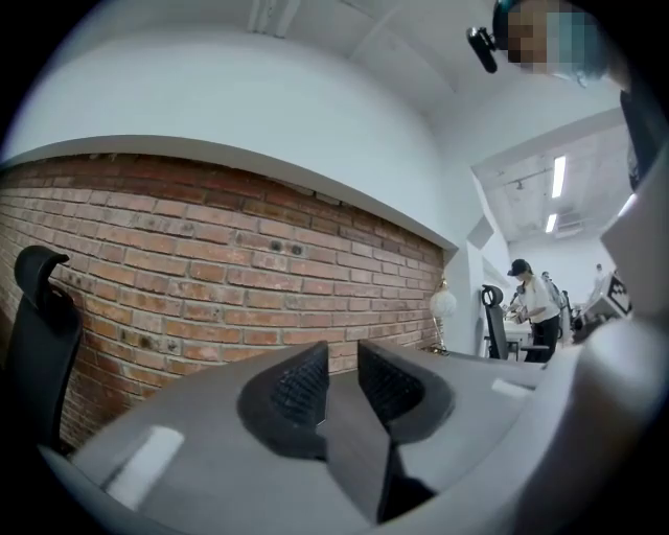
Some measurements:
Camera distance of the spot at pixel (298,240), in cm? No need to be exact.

54

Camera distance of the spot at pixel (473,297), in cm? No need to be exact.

86

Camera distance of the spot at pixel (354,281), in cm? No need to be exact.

63

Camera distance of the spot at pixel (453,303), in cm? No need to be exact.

60

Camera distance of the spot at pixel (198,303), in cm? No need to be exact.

36

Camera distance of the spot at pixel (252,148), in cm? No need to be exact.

36

